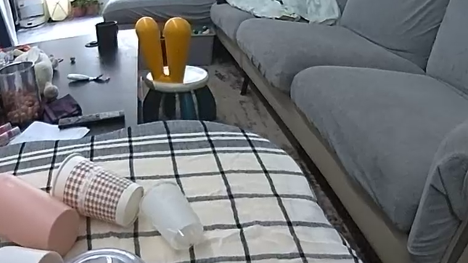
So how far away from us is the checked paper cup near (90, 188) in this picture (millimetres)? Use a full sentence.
The camera sees the checked paper cup near (90, 188) at a depth of 416 millimetres.
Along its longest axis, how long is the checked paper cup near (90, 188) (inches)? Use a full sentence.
The maximum extent of the checked paper cup near (90, 188) is roughly 4.1 inches.
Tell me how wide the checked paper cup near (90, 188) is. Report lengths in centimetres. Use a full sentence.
The checked paper cup near (90, 188) has a width of 5.6 centimetres.
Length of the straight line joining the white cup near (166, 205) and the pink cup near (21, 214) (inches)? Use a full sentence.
Measured point to point, the white cup near (166, 205) and the pink cup near (21, 214) are 6.2 inches apart.
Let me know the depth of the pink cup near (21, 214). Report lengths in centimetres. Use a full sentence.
In camera coordinates, the pink cup near (21, 214) has a depth of 37.9 centimetres.
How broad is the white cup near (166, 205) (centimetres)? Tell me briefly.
Measured across, the white cup near (166, 205) comes to 4.4 centimetres.
